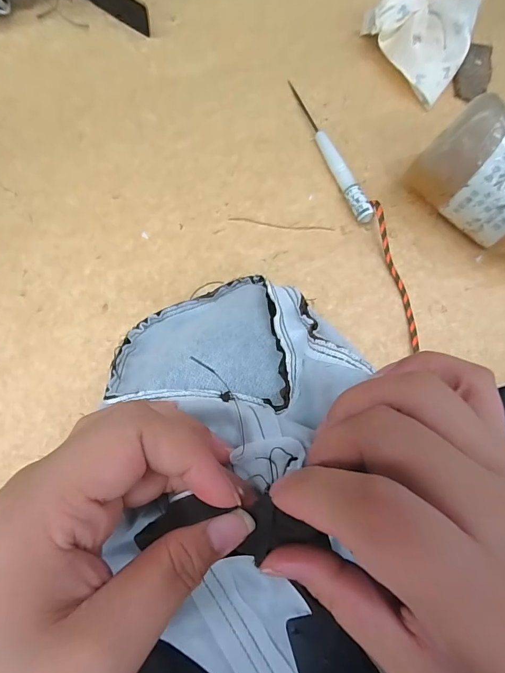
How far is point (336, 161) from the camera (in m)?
0.283
